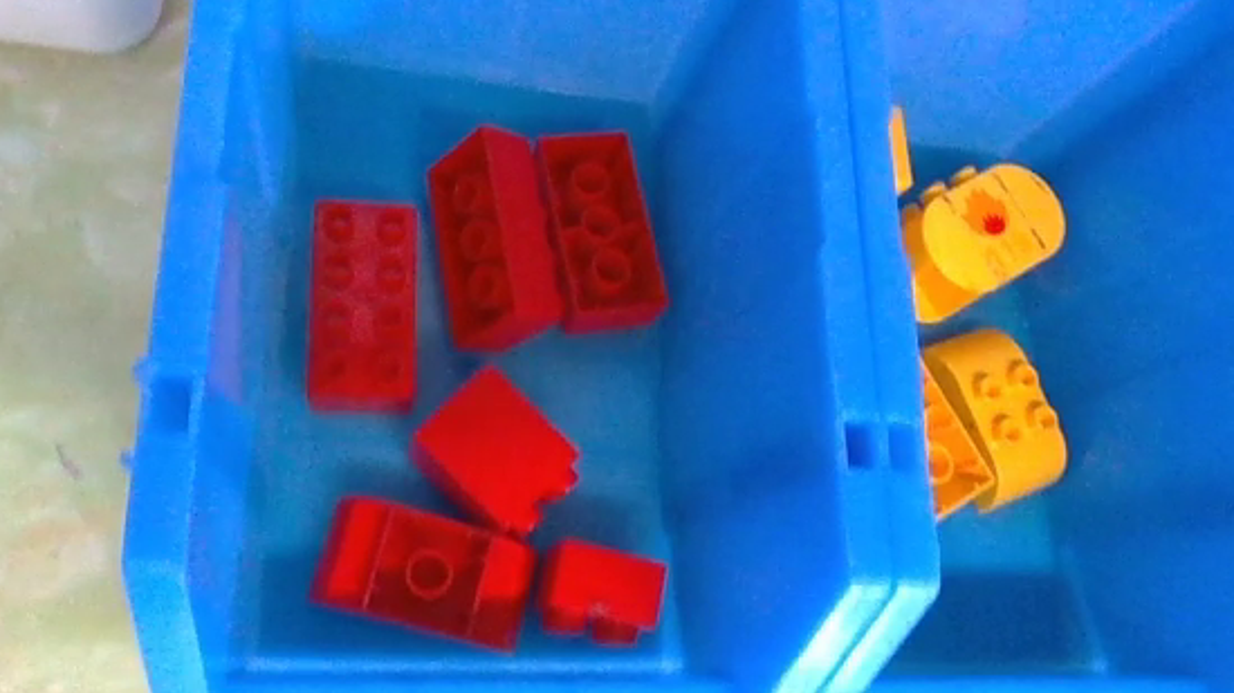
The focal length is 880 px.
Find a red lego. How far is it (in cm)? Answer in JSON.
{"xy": [490, 451], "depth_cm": 25.4}
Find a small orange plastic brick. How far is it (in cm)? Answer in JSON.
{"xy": [983, 373], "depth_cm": 31.3}
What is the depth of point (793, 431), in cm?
21.1
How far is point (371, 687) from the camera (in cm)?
21.3
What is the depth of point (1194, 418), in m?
0.274
